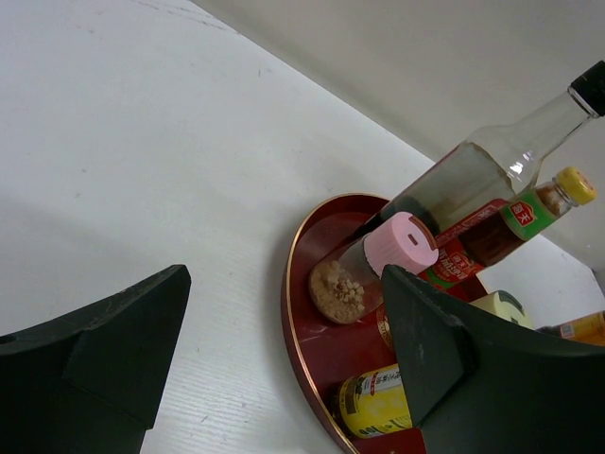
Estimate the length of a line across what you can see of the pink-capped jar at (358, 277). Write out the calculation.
Actual size ≈ 11.4 cm
Edges: (315, 304), (430, 234)
Size in pixels = √((430 − 315)² + (304 − 234)²) = 135 px
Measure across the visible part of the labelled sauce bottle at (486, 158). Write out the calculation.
Actual size ≈ 6.0 cm
Edges: (470, 135), (513, 197)
Size in pixels = √((513 − 470)² + (197 − 135)²) = 75 px
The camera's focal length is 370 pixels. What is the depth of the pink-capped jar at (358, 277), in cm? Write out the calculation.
Distance = focal length × actual size ÷ size in pixels = 370 × 11.4 ÷ 135 = 31.2 cm
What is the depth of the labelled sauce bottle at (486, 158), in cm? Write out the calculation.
Distance = focal length × actual size ÷ size in pixels = 370 × 6.0 ÷ 75 = 29.6 cm
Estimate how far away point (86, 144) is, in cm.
29.9
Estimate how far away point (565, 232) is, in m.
0.744
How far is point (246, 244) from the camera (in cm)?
33.1
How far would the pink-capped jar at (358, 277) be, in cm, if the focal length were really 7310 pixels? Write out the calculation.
Distance = focal length × actual size ÷ size in pixels = 7310 × 11.4 ÷ 135 = 617.3 cm
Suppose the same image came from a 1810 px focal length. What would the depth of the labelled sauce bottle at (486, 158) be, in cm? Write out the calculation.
Distance = focal length × actual size ÷ size in pixels = 1810 × 6.0 ÷ 75 = 144.8 cm
